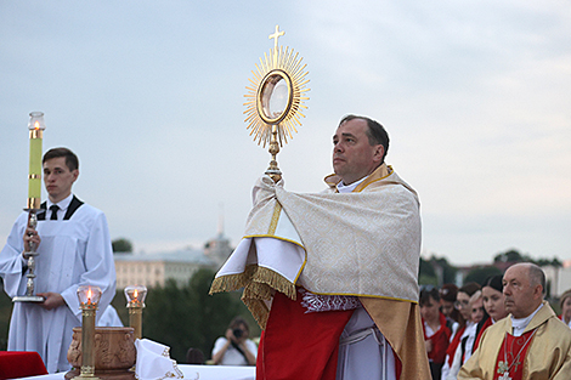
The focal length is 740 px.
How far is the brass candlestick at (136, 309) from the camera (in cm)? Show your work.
Edges: (135, 285), (135, 339)
Real size ≈ 32.6 cm
Apparent size = 339 − 285 = 54 px
Distance from the camera = focal length × real size / apparent size = 740 × 32.6 / 54 = 446.7 cm
